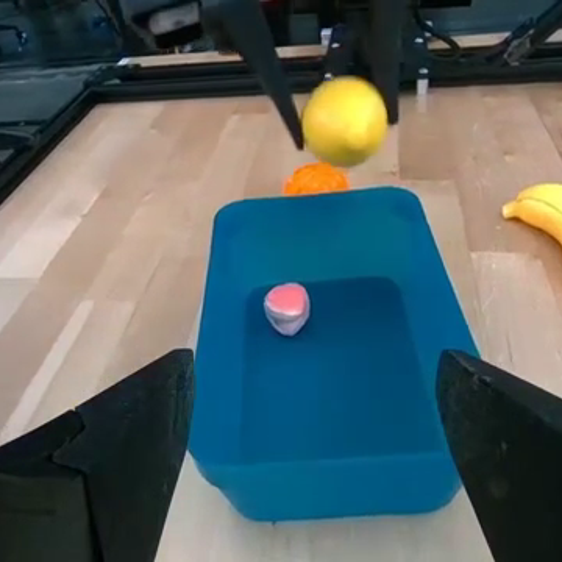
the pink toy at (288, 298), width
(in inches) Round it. A gripper closing on the pink toy at (288, 298) needs an opening of about 1in.
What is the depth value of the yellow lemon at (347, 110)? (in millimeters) Seen from the camera, the yellow lemon at (347, 110) lies at a depth of 235mm.
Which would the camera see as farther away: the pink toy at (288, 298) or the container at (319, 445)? Of the pink toy at (288, 298) and the container at (319, 445), the one sitting further away is the pink toy.
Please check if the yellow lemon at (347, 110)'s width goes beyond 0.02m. Yes.
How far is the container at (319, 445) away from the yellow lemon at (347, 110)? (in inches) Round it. The distance from the container at (319, 445) to the yellow lemon at (347, 110) is 7in.
